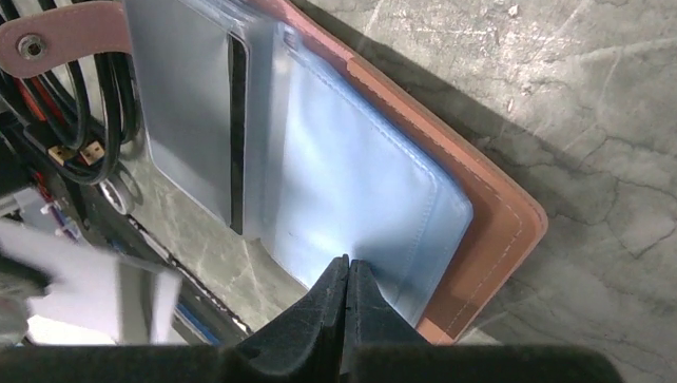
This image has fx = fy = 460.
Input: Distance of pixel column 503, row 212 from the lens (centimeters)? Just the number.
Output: 9.5
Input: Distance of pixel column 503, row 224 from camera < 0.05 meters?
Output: nope
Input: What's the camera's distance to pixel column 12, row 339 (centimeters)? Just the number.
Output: 131.3
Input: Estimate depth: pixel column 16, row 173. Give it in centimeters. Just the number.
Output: 43.0
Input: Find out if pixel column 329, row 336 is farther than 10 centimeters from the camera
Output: nope
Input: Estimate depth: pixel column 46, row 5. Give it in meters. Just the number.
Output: 0.203
